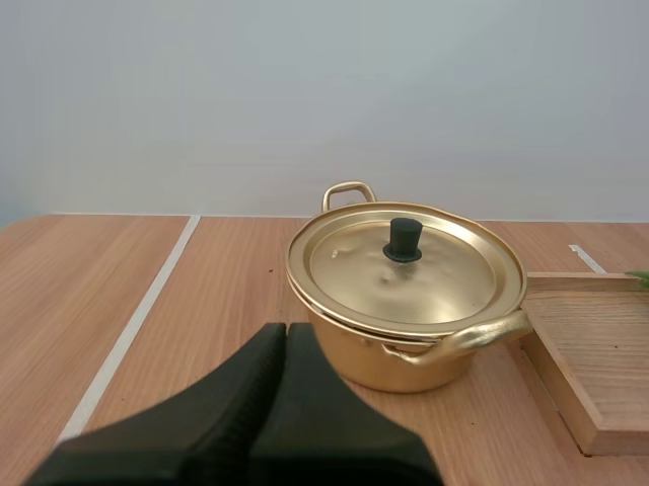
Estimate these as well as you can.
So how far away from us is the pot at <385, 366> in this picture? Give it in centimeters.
24.5
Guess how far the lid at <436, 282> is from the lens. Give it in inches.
10.2
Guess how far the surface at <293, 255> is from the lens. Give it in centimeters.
28.7
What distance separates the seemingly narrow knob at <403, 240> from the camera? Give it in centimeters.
27.0
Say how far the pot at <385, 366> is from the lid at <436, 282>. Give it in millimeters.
63
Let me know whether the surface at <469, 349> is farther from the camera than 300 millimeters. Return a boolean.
False
